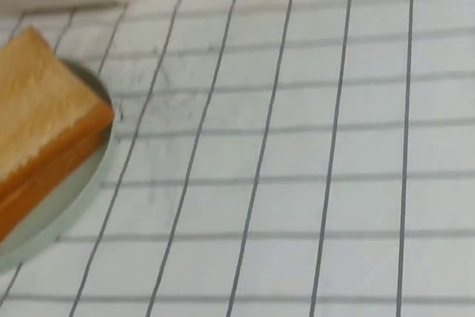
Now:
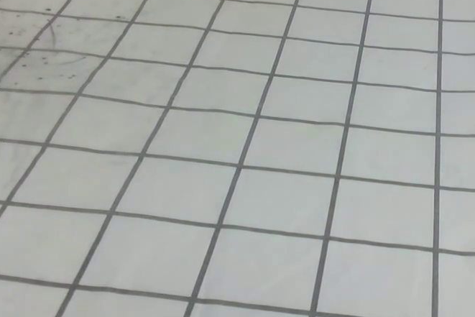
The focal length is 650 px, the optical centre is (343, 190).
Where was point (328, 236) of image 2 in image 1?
[403, 231]
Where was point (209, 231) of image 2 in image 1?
[316, 240]
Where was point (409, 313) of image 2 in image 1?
[469, 289]
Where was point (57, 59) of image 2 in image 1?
[174, 100]
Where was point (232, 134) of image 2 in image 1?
[318, 149]
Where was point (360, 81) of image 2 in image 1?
[412, 76]
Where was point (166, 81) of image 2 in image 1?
[260, 106]
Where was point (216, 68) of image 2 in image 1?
[296, 86]
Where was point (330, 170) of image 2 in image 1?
[398, 170]
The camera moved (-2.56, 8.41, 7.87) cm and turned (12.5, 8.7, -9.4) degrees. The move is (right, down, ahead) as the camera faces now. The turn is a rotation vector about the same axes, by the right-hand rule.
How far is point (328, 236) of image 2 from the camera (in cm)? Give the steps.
Same point in image 1: (403, 231)
Lens distortion: small
Without the rotation = (403, 231) rotated by (-12.5, -8.7, 9.4) degrees = (285, 379)
Parallax in y = 379 − 236 = 143 px
Pixels from centre = 379 − 190 = 189 px
Depth = (focal length × move down − pixels from centre × move ahead) ÷ parallax = (650 × 8.41 − 189 × 7.87) ÷ 143 = (5466.5 − 1487.43) ÷ 143 = 3979.07 ÷ 143 = 27.8 cm
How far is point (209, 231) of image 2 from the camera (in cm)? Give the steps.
Same point in image 1: (316, 240)
Lens distortion: small
Without the rotation = (316, 240) rotated by (-12.5, -8.7, 9.4) degrees = (192, 376)
Parallax in y = 376 − 231 = 145 px
Pixels from centre = 376 − 190 = 186 px
Depth = (focal length × move down − pixels from centre × move ahead) ÷ parallax = (650 × 8.41 − 186 × 7.87) ÷ 145 = (5466.5 − 1463.82) ÷ 145 = 4002.68 ÷ 145 = 27.6 cm
